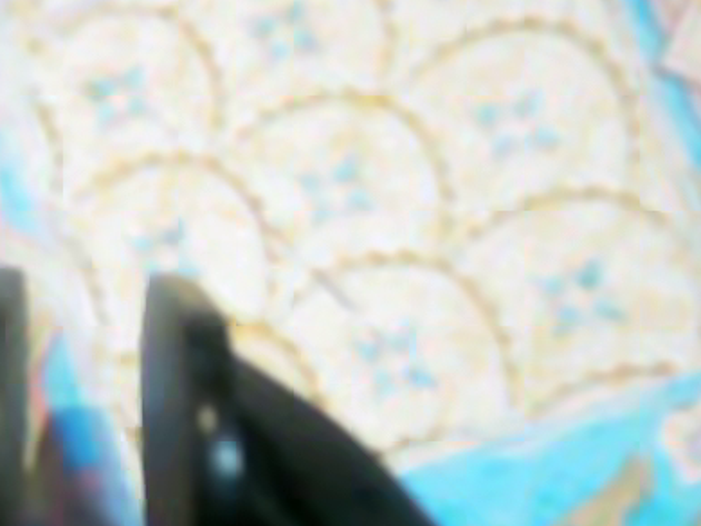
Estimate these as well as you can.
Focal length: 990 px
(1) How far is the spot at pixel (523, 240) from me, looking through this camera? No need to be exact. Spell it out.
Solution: one hundred sixty-three millimetres
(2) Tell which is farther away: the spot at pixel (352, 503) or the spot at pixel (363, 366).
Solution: the spot at pixel (363, 366)
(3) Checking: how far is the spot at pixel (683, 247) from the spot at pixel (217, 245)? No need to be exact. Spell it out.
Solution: sixty-seven millimetres
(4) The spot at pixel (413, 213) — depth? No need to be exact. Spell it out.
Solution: one hundred sixty-two millimetres
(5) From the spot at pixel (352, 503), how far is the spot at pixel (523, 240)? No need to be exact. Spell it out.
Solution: eighty-seven millimetres
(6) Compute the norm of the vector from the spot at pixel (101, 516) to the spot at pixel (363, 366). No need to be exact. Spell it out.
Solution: forty-six millimetres
